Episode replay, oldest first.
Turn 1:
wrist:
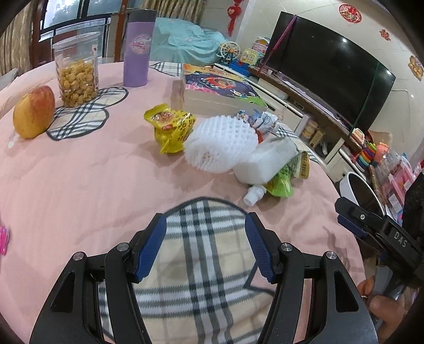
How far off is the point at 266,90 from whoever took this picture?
49.6 inches.
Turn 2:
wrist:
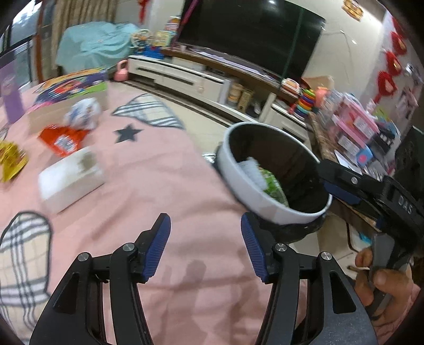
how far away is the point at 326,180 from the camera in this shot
4.6 inches.
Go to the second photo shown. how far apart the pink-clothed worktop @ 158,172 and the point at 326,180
7.2 inches.
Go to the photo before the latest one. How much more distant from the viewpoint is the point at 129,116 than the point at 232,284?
4.5 inches.
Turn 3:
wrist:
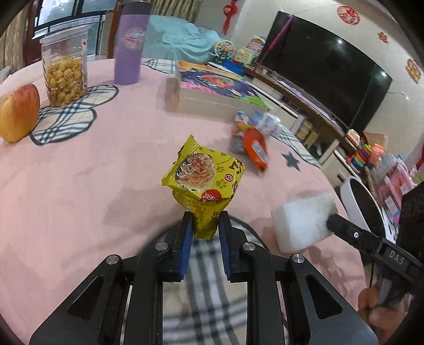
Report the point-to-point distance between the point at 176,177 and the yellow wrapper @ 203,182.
0.7 inches.
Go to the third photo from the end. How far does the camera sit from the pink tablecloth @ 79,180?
5.6 inches.
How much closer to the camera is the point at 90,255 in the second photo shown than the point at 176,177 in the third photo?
1.5 inches.
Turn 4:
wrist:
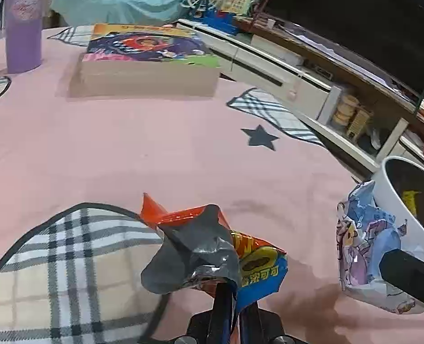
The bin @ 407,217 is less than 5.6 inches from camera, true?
Nope.
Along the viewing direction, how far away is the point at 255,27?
55.4 inches.
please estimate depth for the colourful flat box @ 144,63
12.1 inches.
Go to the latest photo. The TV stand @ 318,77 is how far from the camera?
50.9 inches.
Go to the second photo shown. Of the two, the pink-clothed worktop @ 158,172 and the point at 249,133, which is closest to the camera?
The pink-clothed worktop @ 158,172.
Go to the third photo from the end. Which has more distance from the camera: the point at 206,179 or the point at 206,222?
The point at 206,179.
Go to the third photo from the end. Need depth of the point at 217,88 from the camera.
45.6 inches.
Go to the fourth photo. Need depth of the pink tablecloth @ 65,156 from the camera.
8.6 inches.
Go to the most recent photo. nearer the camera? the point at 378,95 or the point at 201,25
The point at 378,95.
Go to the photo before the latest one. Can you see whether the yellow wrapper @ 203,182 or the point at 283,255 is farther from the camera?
The point at 283,255.
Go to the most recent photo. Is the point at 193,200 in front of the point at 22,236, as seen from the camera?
Nope.
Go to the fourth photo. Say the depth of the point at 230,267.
3.9 inches.
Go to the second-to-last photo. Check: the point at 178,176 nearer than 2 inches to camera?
Nope.
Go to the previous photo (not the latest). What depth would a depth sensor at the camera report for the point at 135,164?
6.4 inches.
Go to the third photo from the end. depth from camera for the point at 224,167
8.1 inches.
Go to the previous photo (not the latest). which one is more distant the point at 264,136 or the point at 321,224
The point at 264,136.
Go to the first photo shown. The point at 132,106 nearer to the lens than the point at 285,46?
Yep.
